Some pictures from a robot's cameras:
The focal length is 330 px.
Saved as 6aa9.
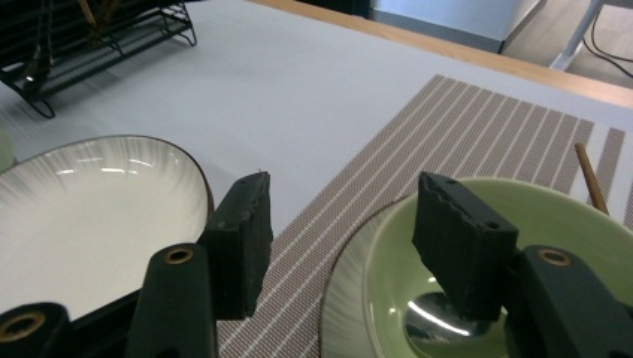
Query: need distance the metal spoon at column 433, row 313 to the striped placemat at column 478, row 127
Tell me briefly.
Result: Around 19.4 cm, point to point.
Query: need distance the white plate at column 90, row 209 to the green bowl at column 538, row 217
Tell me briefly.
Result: About 28.6 cm, straight-line.
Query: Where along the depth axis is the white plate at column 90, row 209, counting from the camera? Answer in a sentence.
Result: It's 23.8 cm away.
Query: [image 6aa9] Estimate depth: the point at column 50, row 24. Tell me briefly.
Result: Maybe 31.3 cm.
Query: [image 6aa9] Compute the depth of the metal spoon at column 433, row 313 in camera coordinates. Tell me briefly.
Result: 16.7 cm.
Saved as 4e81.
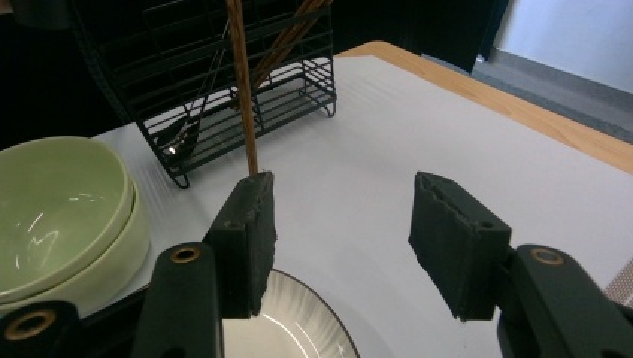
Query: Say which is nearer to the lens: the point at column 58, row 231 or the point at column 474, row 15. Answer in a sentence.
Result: The point at column 58, row 231 is closer to the camera.
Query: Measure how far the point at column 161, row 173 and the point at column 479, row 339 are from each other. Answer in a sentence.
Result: The distance is about 32.7 cm.
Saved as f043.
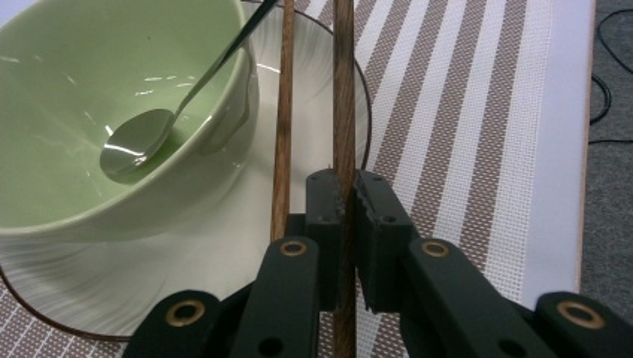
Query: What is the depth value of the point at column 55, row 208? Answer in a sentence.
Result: That's 13.3 cm.
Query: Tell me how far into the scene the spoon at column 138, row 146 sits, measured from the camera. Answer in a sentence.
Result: The depth is 16.0 cm.
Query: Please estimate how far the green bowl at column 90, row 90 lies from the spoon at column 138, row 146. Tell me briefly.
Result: ~4.0 cm
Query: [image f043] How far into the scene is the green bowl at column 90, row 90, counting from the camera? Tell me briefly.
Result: 16.4 cm.
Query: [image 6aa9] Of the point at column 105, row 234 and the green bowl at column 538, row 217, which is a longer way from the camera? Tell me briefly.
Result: The point at column 105, row 234, I'd say.
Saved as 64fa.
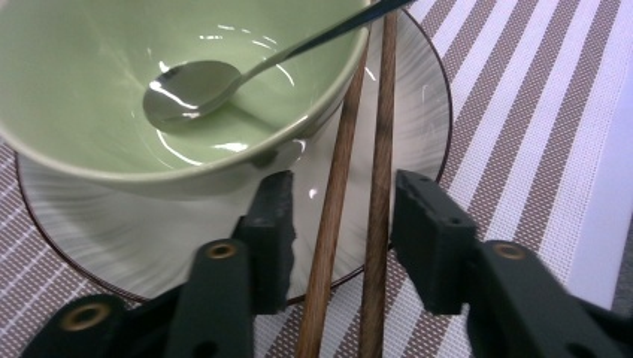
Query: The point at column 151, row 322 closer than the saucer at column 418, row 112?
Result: yep
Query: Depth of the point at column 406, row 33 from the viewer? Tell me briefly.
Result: Estimated at 15.8 cm.
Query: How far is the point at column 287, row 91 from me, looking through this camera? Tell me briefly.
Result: Approximately 15.2 cm.
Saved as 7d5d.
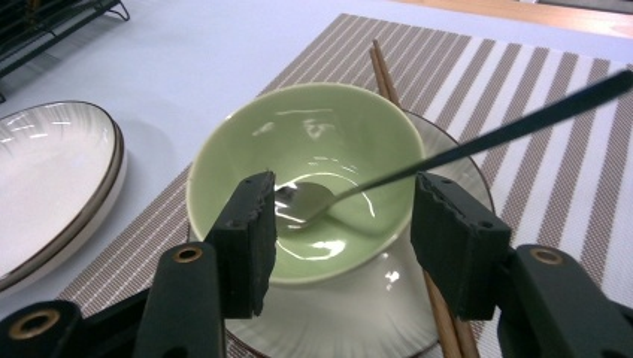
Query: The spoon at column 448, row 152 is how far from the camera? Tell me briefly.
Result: 13.9 cm.
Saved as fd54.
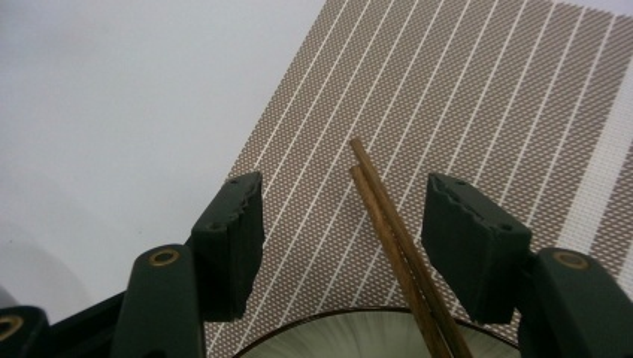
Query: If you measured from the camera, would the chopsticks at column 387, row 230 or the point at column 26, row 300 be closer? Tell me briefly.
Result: Going with the chopsticks at column 387, row 230.
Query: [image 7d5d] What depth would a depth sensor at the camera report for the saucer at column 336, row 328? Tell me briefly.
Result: Depth: 17.5 cm.
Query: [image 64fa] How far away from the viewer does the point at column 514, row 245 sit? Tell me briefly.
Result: Somewhere near 7.0 cm.
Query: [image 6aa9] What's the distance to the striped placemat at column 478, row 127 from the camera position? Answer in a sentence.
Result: The depth is 29.5 cm.
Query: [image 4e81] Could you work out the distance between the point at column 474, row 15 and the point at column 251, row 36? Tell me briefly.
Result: Close to 123.7 cm.
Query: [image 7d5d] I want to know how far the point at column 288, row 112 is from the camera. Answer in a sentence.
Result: It's 20.6 cm away.
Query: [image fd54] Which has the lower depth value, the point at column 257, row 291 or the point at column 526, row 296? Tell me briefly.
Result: The point at column 526, row 296.
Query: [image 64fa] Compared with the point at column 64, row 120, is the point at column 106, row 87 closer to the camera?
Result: nope
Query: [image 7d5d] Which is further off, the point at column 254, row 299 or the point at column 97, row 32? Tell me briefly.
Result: The point at column 97, row 32, by depth.
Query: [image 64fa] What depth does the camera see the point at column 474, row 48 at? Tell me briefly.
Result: 19.1 cm or so.
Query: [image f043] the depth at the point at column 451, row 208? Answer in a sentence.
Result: The camera is 14.7 cm from the point at column 451, row 208.
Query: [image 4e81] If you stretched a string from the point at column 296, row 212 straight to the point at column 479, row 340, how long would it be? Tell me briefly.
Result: Roughly 17.0 cm in a straight line.
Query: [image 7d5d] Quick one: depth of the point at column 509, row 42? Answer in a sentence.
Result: It's roughly 30.7 cm from the lens.
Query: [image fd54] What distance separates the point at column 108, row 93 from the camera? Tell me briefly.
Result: Around 21.5 cm.
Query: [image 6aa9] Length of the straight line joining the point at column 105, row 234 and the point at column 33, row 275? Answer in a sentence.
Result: I'd say 4.5 cm.
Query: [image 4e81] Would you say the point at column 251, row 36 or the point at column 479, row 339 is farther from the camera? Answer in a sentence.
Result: That's the point at column 251, row 36.
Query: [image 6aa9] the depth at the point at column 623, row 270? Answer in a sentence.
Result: It's 13.6 cm away.
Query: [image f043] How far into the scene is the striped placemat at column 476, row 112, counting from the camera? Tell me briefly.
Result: About 16.8 cm from the camera.
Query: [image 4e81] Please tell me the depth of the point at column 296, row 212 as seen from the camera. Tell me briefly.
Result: 29.8 cm, roughly.
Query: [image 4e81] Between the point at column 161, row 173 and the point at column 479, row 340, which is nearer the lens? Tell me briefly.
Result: Looks like the point at column 479, row 340.
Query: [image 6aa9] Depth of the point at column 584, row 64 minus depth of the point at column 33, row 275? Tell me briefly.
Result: Roughly 131.5 cm farther from the camera.
